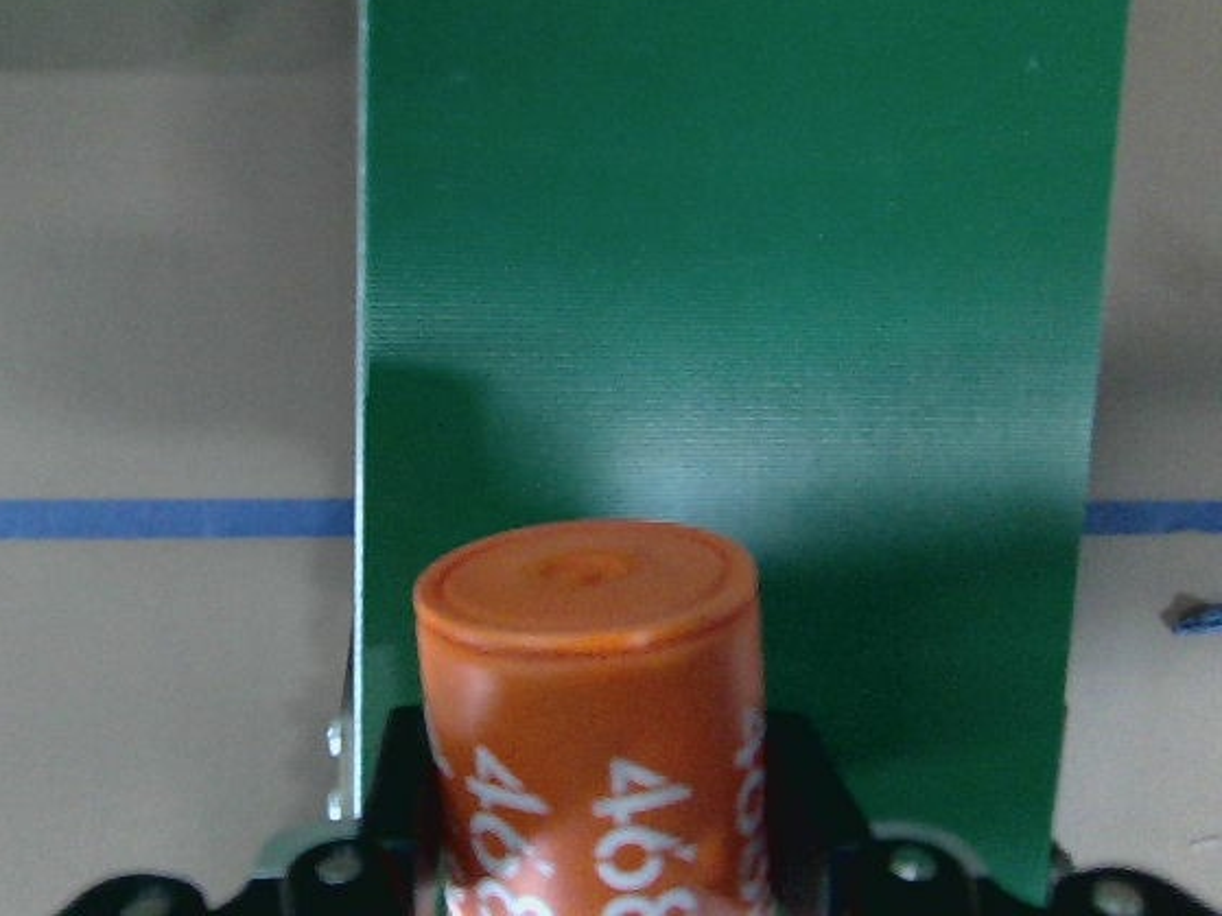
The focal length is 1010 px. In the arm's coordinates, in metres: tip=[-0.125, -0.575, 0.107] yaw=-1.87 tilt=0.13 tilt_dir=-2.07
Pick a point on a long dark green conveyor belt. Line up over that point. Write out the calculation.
Long dark green conveyor belt: pixel (737, 182)
Spot straight below the gripper: (606, 759)
Offset right in the image ≈ 0.033 m
Offset up in the image ≈ 0.093 m
Image right, in the arm's axes = (cos(yaw), sin(yaw)) = (cos(-1.87), sin(-1.87)) = (-0.295, -0.956)
Image up, in the arm's axes = (-sin(yaw), cos(yaw)) = (0.956, -0.295)
Move = offset right * image right + offset up * image up = 0.033 * (-0.295, -0.956) + 0.093 * (0.956, -0.295) = (0.079, -0.059) m
Target = tip + move = (-0.125, -0.575) + (0.079, -0.059) = (-0.046, -0.634) m
Length of the move = sqrt(0.079^2 + (-0.059)^2) = 0.099 m
Lined up before moving (within 0.02 m)? 0.099 >= 0.02, so no
